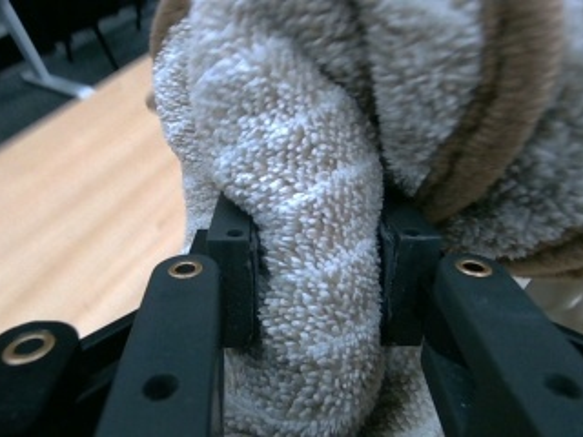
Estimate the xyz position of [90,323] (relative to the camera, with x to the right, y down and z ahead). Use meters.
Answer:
(-0.106, 0.055, 0.204)

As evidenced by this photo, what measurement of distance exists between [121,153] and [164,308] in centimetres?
26.9

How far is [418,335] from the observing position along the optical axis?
0.289 feet

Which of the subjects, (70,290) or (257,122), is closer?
(257,122)

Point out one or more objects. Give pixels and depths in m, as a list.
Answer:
- worktop (30, 219): 0.259 m
- grey-and-brown towel (401, 117): 0.085 m

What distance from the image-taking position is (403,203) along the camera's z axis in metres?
0.10

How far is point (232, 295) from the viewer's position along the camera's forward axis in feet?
0.27

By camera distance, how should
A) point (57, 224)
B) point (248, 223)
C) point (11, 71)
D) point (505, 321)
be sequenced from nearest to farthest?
point (505, 321), point (248, 223), point (57, 224), point (11, 71)

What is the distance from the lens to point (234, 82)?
0.256 ft

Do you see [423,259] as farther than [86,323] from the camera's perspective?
No

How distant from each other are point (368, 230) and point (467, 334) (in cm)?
2.9

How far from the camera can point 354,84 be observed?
0.08 m

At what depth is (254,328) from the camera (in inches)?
3.33

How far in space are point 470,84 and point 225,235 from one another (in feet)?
0.20

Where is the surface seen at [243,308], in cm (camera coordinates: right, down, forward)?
(-1.0, 1.9, 8.2)

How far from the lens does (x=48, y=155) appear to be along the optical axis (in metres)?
0.30

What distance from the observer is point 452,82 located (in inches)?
3.33

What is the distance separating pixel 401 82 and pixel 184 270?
6.2 centimetres
